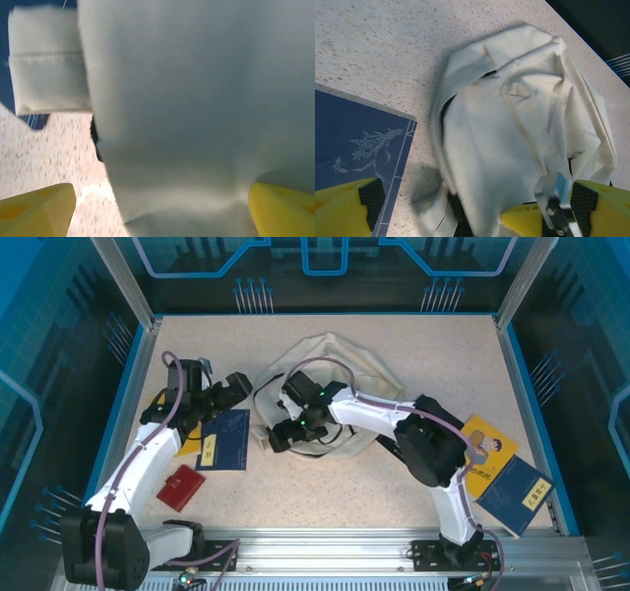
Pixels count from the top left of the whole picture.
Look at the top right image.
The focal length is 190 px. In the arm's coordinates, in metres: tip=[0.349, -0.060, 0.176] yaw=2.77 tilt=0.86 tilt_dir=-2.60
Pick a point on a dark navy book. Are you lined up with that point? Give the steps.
Dark navy book: pixel (354, 143)
Going straight down, the gripper lands at: (396, 166)
Gap right in the picture ≈ -0.045 m
Gap up in the picture ≈ 0.024 m
Picture right, in the arm's axes = (cos(yaw), sin(yaw)) = (cos(2.77), sin(2.77)) = (-0.932, 0.363)
Picture up, in the arm's axes = (-sin(yaw), cos(yaw)) = (-0.363, -0.932)
Move = gap right × picture right + gap up × picture up = -0.045 × (-0.932, 0.363) + 0.024 × (-0.363, -0.932) = (0.033, -0.039) m
New position = tip + move = (0.349, -0.060) + (0.033, -0.039) = (0.382, -0.099) m
Length of the move = √(0.033² + (-0.039)²) = 0.051 m
Lined up (within 0.02 m)? 0.051 ≥ 0.02, so no
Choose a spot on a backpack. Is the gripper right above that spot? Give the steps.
Backpack: pixel (522, 123)
Going straight down, the gripper lands at: (396, 166)
Gap right in the picture ≈ 0.197 m
Gap up in the picture ≈ 0.065 m
Picture right, in the arm's axes = (cos(yaw), sin(yaw)) = (cos(2.77), sin(2.77)) = (-0.932, 0.363)
Picture up, in the arm's axes = (-sin(yaw), cos(yaw)) = (-0.363, -0.932)
Move = gap right × picture right + gap up × picture up = 0.197 × (-0.932, 0.363) + 0.065 × (-0.363, -0.932) = (-0.207, 0.011) m
New position = tip + move = (0.349, -0.060) + (-0.207, 0.011) = (0.142, -0.049) m
Length of the move = √((-0.207)² + 0.011²) = 0.207 m
Lined up (within 0.02 m)? 0.207 ≥ 0.02, so no
